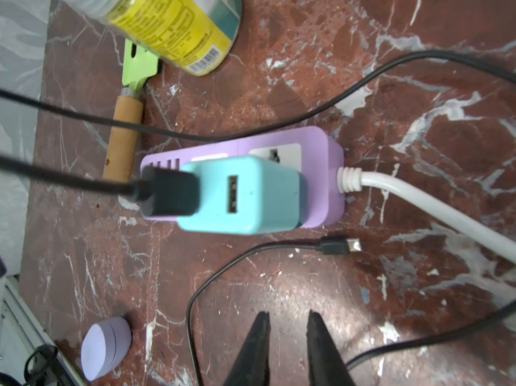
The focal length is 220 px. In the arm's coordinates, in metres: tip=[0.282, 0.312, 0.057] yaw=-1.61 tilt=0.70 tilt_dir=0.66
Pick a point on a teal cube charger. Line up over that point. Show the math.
Teal cube charger: pixel (249, 190)
Where the gripper would land: (324, 287)
Error right in the picture ≈ 0.000 m
Error up in the picture ≈ 0.051 m
Picture right, in the arm's axes = (cos(yaw), sin(yaw)) = (cos(-1.61), sin(-1.61)) = (-0.039, -0.999)
Picture up, in the arm's axes = (-sin(yaw), cos(yaw)) = (0.999, -0.039)
Move = error right * picture right + error up * picture up = 0.000 * (-0.039, -0.999) + 0.051 * (0.999, -0.039) = (0.051, -0.002) m
Goal = tip + move = (0.282, 0.312) + (0.051, -0.002) = (0.333, 0.310) m
Distance to move = sqrt(0.051^2 + (-0.002)^2) = 0.051 m
Lined up already (within 0.02 m)? 0.051 >= 0.02, so no
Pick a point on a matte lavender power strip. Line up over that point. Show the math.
Matte lavender power strip: pixel (323, 152)
Where the gripper would land: (324, 287)
Error right in the picture ≈ 0.010 m
Error up in the picture ≈ 0.072 m
Picture right, in the arm's axes = (cos(yaw), sin(yaw)) = (cos(-1.61), sin(-1.61)) = (-0.039, -0.999)
Picture up, in the arm's axes = (-sin(yaw), cos(yaw)) = (0.999, -0.039)
Move = error right * picture right + error up * picture up = 0.010 * (-0.039, -0.999) + 0.072 * (0.999, -0.039) = (0.072, -0.013) m
Goal = tip + move = (0.282, 0.312) + (0.072, -0.013) = (0.354, 0.299) m
Distance to move = sqrt(0.072^2 + (-0.013)^2) = 0.073 m
Lined up already (within 0.02 m)? 0.073 >= 0.02, so no
